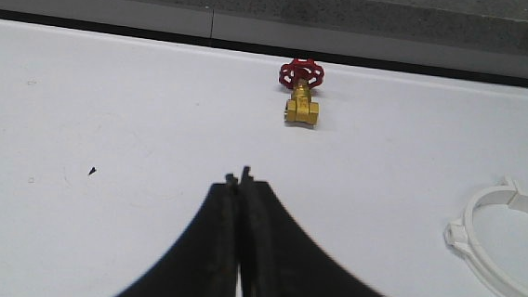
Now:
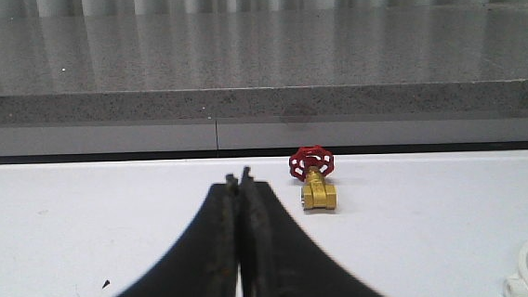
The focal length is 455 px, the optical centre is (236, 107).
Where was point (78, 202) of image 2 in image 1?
[67, 77]
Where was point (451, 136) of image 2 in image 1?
[443, 63]
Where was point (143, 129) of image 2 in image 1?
[136, 6]
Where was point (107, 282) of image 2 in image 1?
[93, 169]
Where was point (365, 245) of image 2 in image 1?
[335, 167]
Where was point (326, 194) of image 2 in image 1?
[309, 112]
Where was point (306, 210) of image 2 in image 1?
[287, 122]
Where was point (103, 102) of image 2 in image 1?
out of view
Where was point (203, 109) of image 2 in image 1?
out of view
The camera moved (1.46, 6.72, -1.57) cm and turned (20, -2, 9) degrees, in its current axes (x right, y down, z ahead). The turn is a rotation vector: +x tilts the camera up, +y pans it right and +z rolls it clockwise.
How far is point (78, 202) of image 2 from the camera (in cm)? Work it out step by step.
In image 1: (67, 77)
Lens distortion: small
Corrected for the turn = (67, 77) rotated by (-20, 2, -9) degrees = (87, 265)
Shift in y = 265 − 202 = 63 px
Pixels from centre = 265 − 107 = 158 px
Depth = (focal length × move down − pixels from centre × move ahead) ÷ shift = (455 × 6.72 − 158 × (-1.57)) ÷ 63 = (3057.6 − (-248.06)) ÷ 63 = 3305.66 ÷ 63 = 52.5 cm
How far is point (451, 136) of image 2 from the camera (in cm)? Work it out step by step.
In image 1: (443, 63)
Lens distortion: small
Corrected for the turn = (443, 63) rotated by (-20, 2, -9) degrees = (469, 189)
Shift in y = 189 − 136 = 53 px
Pixels from centre = 189 − 107 = 82 px
Depth = (focal length × move down − pixels from centre × move ahead) ÷ shift = (455 × 6.72 − 82 × (-1.57)) ÷ 53 = (3057.6 − (-128.74)) ÷ 53 = 3186.34 ÷ 53 = 60.1 cm
